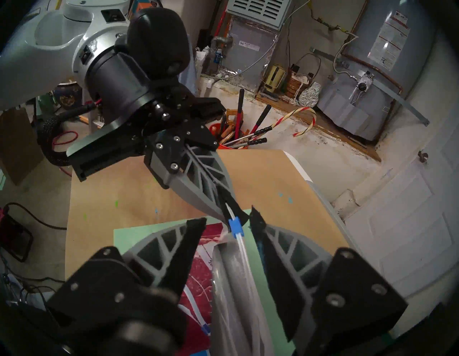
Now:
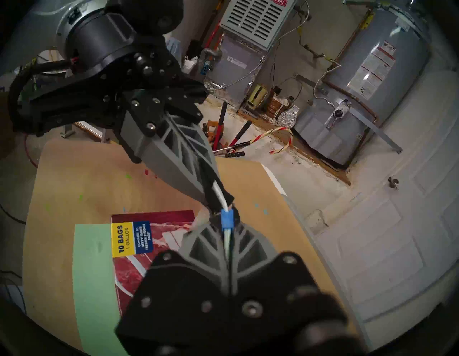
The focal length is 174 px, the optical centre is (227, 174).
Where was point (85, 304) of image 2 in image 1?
hidden
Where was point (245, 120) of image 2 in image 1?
[264, 104]
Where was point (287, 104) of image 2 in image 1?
[307, 82]
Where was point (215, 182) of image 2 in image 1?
moved
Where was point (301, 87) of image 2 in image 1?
[319, 62]
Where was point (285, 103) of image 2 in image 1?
[305, 80]
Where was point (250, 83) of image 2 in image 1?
[266, 65]
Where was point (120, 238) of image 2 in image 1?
hidden
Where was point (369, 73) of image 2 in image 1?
[387, 43]
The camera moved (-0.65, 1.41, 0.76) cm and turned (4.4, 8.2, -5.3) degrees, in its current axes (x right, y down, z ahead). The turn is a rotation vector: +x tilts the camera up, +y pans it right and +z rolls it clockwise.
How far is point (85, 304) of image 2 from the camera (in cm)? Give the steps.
In image 1: hidden, so can't triangulate
Depth by eye: about 13.2 cm
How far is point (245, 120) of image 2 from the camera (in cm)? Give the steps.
In image 1: (264, 104)
Lens distortion: small
Without the rotation = (264, 104) rotated by (-4.4, -8.2, 5.3) degrees = (243, 123)
Shift in y = 123 - 120 = 3 px, too small to triangulate
Depth by eye: about 126.2 cm
